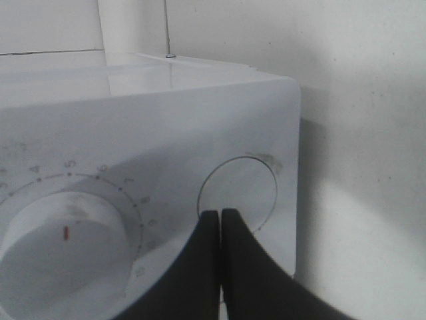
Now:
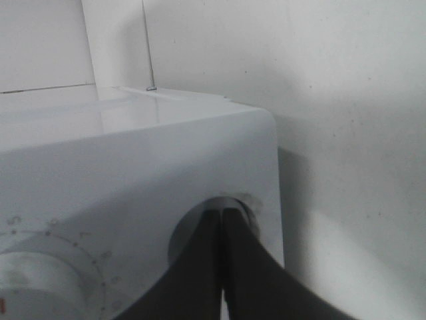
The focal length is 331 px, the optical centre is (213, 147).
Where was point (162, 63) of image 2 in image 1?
[179, 30]
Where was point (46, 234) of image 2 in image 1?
[96, 178]
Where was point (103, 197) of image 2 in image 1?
[145, 149]
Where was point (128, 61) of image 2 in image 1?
[142, 27]
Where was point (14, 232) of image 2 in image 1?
[70, 174]
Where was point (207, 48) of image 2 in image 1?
[230, 17]
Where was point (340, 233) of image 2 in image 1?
[351, 196]
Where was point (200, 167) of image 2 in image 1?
[229, 128]
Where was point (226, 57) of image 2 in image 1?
[250, 28]
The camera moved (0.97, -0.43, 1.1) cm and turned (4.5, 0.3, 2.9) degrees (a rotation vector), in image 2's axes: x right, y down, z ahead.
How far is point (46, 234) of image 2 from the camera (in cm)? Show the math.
Match in image 1: (96, 178)
Lens distortion: small
With the camera's turn undone = (96, 178) rotated by (-4.5, -0.3, -2.9) degrees = (95, 211)
Shift in x = 95 − 46 = 49 px
Pixels from centre = 95 − 213 = -118 px
Depth = (focal length × move right − pixels from centre × move ahead) / shift = (331 × 0.97 − (-118) × 1.1) / 49 = (321.07 − (-129.8)) / 49 = 450.87 / 49 = 9.2 cm
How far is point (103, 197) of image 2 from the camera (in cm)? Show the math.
Match in image 1: (145, 149)
Lens distortion: small
With the camera's turn undone = (145, 149) rotated by (-4.5, -0.3, -2.9) degrees = (144, 179)
Shift in x = 144 − 103 = 41 px
Pixels from centre = 144 − 213 = -69 px
Depth = (focal length × move right − pixels from centre × move ahead) / shift = (331 × 0.97 − (-69) × 1.1) / 41 = (321.07 − (-75.9)) / 41 = 396.97 / 41 = 9.7 cm
